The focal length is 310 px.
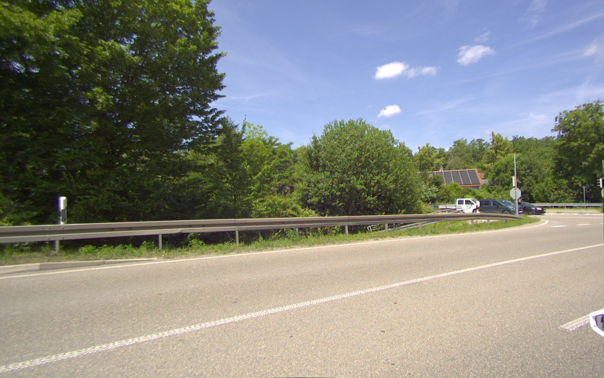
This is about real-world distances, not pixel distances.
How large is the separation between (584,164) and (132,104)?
57289 mm

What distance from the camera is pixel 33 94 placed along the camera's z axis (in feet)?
27.6

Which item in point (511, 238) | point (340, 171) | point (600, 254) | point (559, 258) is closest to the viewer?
point (559, 258)

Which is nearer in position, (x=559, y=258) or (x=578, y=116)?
(x=559, y=258)

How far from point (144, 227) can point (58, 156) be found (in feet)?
12.3

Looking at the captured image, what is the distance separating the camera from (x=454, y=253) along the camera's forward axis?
7764 mm

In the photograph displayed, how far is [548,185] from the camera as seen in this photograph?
155ft

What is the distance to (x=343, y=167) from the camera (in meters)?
20.5

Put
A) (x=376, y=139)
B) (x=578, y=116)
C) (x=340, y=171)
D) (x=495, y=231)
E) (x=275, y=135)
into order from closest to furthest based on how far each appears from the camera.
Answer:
(x=495, y=231)
(x=340, y=171)
(x=376, y=139)
(x=275, y=135)
(x=578, y=116)

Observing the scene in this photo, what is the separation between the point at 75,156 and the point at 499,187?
6453 cm

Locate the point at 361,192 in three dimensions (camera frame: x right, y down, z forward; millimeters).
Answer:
(3794, 82, 20506)

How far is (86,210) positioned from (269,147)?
968 inches

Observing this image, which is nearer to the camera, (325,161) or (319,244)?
(319,244)

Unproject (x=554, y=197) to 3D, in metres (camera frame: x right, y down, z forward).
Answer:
(37.21, 0.92, 46.15)

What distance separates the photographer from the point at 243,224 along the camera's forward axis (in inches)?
335

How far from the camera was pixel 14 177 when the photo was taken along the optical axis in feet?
31.8

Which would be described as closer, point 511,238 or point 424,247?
point 424,247

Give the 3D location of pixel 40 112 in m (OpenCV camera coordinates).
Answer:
(-7.07, -2.01, 8.29)

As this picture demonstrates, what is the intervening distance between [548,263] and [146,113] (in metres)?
11.1

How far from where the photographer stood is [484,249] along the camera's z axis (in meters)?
8.32

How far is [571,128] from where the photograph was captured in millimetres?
45497

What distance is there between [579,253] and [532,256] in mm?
1655

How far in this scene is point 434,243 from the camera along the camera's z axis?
9.36 m
